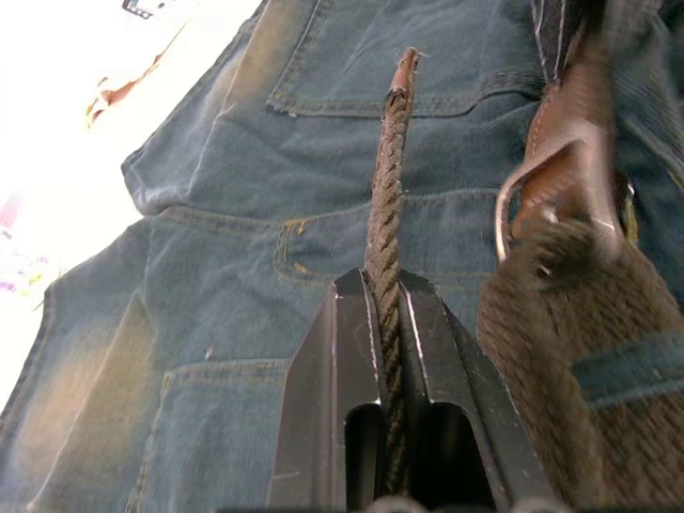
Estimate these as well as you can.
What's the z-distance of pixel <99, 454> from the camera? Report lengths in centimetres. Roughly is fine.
24 centimetres
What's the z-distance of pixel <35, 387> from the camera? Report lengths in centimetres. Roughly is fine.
34 centimetres
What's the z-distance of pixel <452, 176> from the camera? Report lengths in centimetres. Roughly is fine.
20 centimetres
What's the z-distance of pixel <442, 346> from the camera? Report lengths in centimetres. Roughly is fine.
7 centimetres
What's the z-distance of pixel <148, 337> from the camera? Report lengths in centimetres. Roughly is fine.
26 centimetres
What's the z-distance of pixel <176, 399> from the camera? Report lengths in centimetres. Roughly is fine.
22 centimetres
